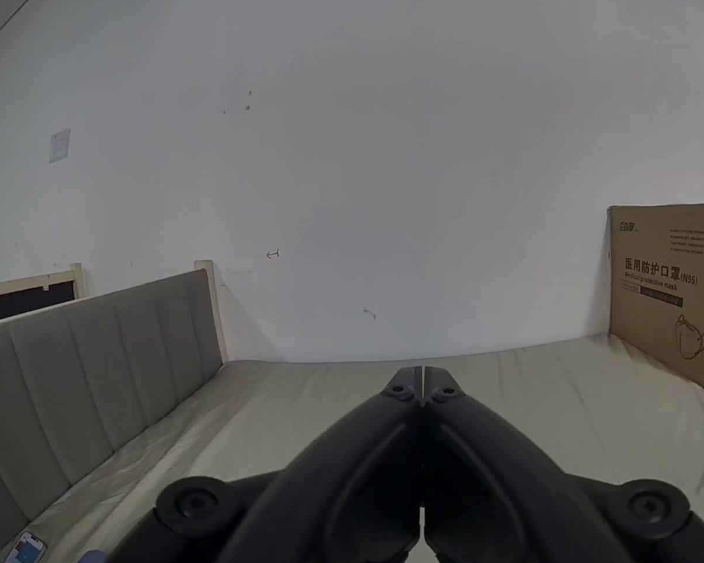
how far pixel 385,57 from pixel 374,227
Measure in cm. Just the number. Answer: 61.3
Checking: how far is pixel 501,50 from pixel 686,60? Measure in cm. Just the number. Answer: 99.8
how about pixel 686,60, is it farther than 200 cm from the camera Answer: No.
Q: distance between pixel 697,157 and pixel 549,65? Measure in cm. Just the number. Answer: 83.1
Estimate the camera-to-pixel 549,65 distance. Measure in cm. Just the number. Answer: 87.2
